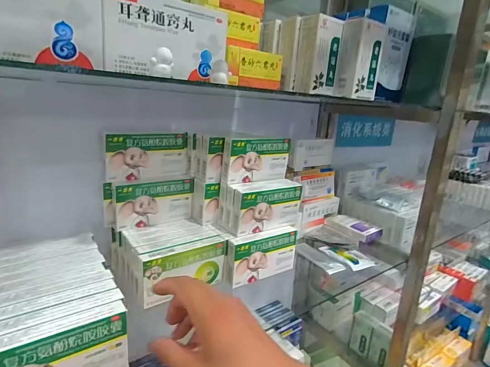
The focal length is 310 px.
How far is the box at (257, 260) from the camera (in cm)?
52.8
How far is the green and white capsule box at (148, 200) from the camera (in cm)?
52.5
